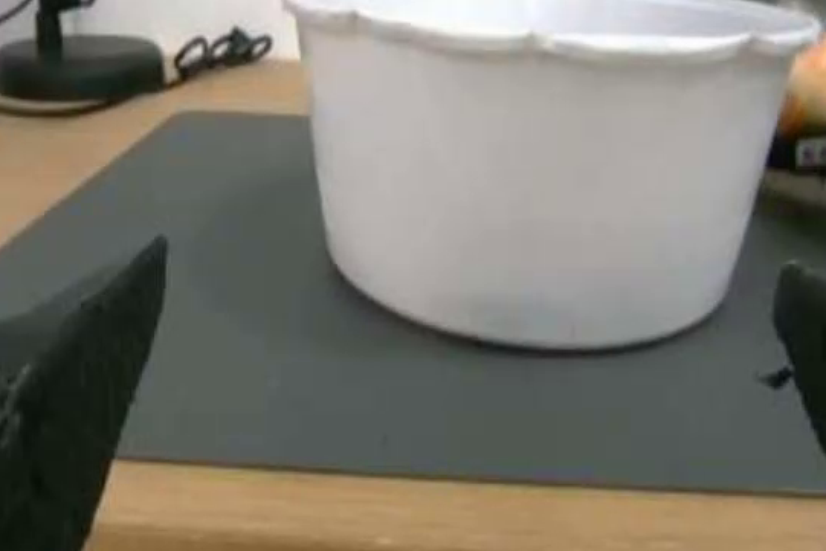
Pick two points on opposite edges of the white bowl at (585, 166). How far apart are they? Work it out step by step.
Physical size ≈ 18.5 cm
Edge pixels: (314, 144), (758, 180)
Apparent size = √((758 − 314)² + (180 − 144)²) = 445 px
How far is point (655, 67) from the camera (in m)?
0.26
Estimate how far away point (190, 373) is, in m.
0.28
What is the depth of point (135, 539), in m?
0.22
